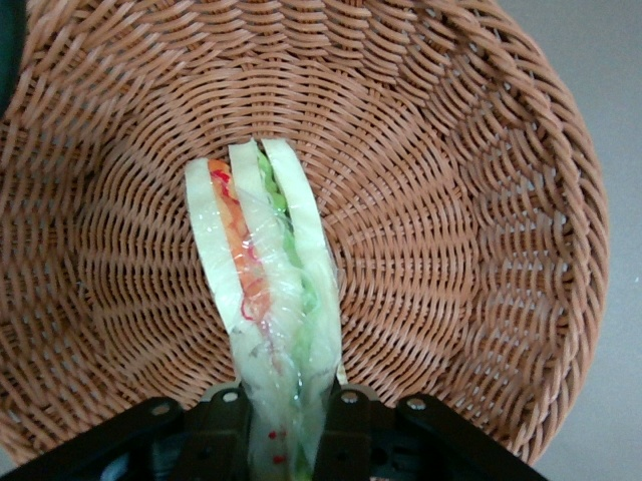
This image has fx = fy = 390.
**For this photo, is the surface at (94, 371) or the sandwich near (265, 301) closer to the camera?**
The sandwich near (265, 301).

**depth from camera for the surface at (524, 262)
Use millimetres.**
183 millimetres.

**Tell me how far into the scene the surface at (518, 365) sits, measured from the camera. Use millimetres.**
184 millimetres.

